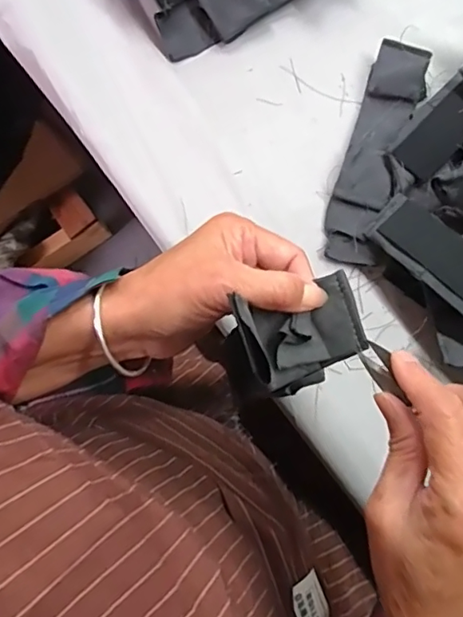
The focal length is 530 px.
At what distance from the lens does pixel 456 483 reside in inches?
8.22

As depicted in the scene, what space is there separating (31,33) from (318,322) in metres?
0.409

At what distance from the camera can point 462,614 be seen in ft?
0.725

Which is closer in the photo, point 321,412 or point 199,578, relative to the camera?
point 199,578

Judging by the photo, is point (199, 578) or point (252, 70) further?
point (252, 70)

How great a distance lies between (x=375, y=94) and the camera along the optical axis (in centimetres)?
42.8

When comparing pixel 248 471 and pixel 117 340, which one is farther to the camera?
pixel 248 471

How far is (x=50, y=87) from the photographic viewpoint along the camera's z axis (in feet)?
1.629

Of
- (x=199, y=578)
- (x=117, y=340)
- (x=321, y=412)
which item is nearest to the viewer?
(x=199, y=578)

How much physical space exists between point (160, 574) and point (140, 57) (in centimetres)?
42.1

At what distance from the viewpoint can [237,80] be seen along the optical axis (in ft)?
1.529

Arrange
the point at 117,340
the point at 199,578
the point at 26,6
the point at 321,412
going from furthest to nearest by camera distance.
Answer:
the point at 26,6, the point at 321,412, the point at 117,340, the point at 199,578

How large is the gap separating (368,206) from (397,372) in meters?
0.212

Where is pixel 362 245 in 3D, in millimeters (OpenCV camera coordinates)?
(111, -54, 421)

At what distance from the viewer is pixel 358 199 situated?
0.423m

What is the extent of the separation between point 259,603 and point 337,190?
300 mm

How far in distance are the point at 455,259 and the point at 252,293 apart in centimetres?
19.4

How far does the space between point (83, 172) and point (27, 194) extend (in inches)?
5.27

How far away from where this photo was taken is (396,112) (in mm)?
426

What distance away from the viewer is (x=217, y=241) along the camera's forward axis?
28.4cm

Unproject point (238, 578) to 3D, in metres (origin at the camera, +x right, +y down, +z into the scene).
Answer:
(0.008, 0.158, 0.333)

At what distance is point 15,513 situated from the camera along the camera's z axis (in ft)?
0.731

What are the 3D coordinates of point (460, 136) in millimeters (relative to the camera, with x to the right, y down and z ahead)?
(189, -143, 399)
